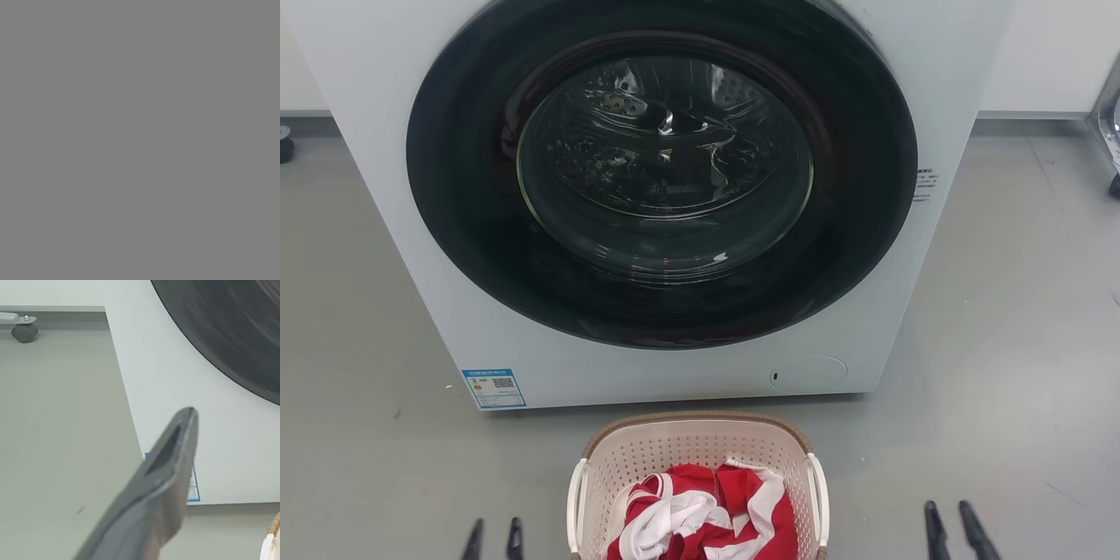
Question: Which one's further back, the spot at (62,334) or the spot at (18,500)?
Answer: the spot at (62,334)

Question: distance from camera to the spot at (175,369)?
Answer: about 49.4 cm

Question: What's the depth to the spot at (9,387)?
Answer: about 107.5 cm

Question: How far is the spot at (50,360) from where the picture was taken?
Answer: about 117.0 cm

